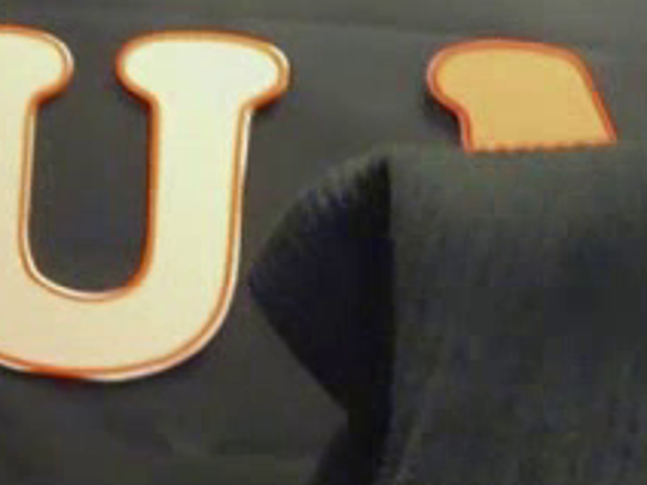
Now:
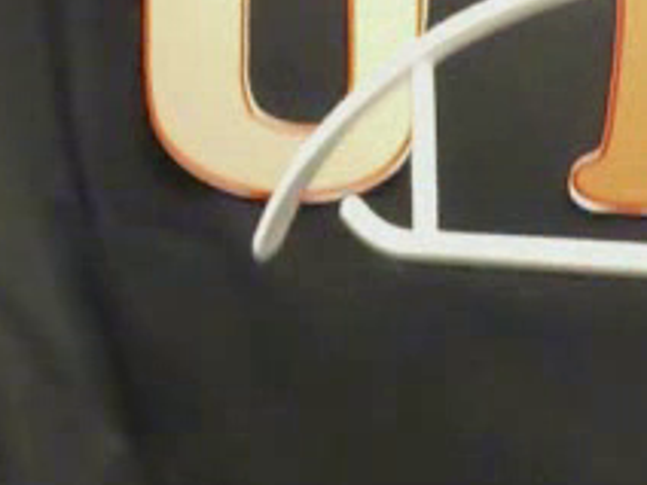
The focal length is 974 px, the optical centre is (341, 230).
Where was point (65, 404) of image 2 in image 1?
out of view
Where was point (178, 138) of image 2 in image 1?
out of view
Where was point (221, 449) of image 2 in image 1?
out of view
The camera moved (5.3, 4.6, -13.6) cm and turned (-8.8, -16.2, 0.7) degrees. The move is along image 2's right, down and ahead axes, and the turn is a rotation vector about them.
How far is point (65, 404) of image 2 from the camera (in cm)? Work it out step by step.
Same point in image 1: out of view, so can't triangulate
Estimated depth ≈ 106.7 cm
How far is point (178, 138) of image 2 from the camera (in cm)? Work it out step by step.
Same point in image 1: out of view, so can't triangulate
Estimated depth ≈ 94.9 cm
